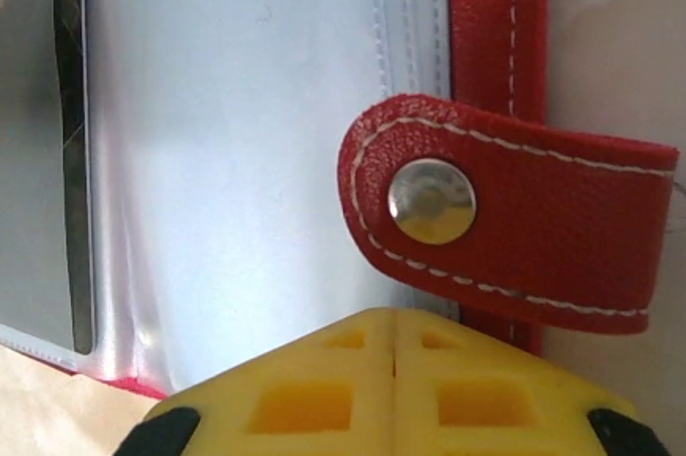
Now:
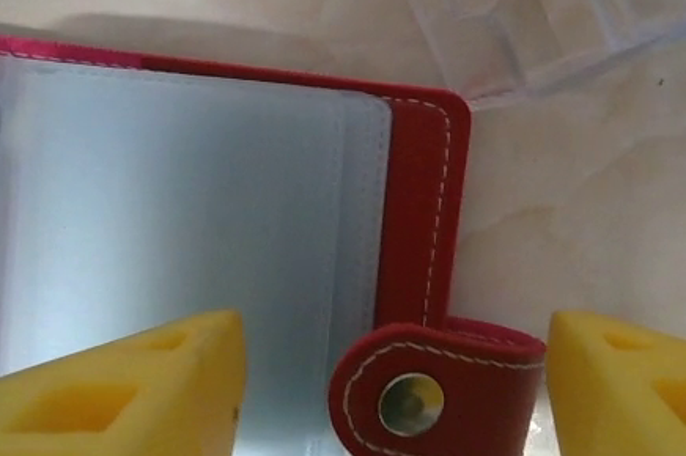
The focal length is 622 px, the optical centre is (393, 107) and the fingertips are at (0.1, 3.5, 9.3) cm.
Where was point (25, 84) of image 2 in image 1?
out of view
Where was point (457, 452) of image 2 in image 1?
[507, 276]
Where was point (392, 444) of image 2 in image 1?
[416, 254]
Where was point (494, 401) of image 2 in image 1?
[563, 210]
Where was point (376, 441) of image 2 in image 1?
[397, 248]
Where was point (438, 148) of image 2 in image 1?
out of view
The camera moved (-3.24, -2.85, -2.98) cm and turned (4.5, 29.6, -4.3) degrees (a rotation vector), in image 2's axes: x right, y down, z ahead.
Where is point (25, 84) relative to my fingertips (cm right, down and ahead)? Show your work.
In image 1: out of view, so can't triangulate
Depth by eye ≈ 10.3 cm
Right of the camera = (x - centre x) · depth / focal length = (25 - 393) · 10.3 / 622 = -6.1 cm
Down from the camera = (y - centre y) · depth / focal length = (84 - 107) · 10.3 / 622 = -0.4 cm
Offset = (right, down, depth) - fingertips = (-6.1, -0.4, 10.3) - (0.1, 3.5, 9.3) = (-6.2, -3.9, 1.0) cm
Between the fingers? no
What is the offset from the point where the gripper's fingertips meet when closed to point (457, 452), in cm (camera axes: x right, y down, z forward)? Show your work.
In image 1: (507, 276)
Lens distortion: small
Without the rotation = (507, 276) rotated by (-4.5, -29.6, 4.3) degrees = (158, 336)
Parallax in x = 158 - 457 = -299 px
Pixels from centre = 158 - 393 = -235 px
Depth = (focal length · move right - pixels from centre · move ahead) / parallax = (622 · (-3.24) - (-235) · (-2.98)) / (-299) = (-2015.28 - 700.3) / (-299) = -2715.58 / (-299) = 9.1 cm
Right of the camera = (x - centre x) · depth / focal length = (457 - 393) · 9.1 / 622 = 0.9 cm
Down from the camera = (y - centre y) · depth / focal length = (452 - 107) · 9.1 / 622 = 5.0 cm
Offset = (right, down, depth) - fingertips = (0.9, 5.0, 9.1) - (0.1, 3.5, 9.3) = (0.8, 1.5, -0.2) cm
Between the fingers? maybe
